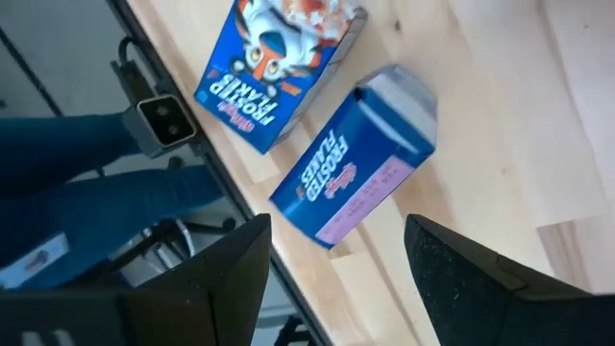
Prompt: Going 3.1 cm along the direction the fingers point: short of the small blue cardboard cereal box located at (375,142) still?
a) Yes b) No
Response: b) No

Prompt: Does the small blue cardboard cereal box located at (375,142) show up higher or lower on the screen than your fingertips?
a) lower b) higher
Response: b) higher

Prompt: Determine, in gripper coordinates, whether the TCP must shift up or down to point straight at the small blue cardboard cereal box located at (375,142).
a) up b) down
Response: a) up

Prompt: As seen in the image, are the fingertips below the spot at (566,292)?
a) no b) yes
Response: a) no

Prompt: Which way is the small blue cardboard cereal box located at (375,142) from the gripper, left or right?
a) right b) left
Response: a) right

